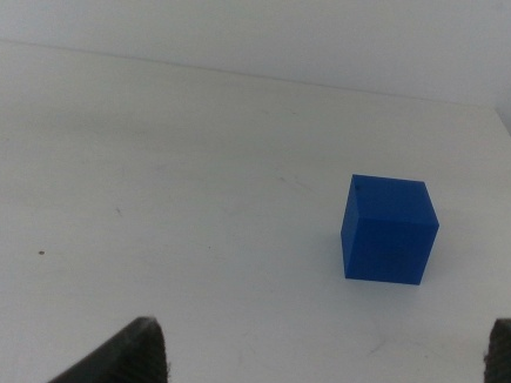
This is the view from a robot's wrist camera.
the blue cube at (x=390, y=223) lateral offset from jaws (inches) = right by 1.9
the blue cube at (x=390, y=223) forward distance from tips along the tool axis (inches) = 8.1
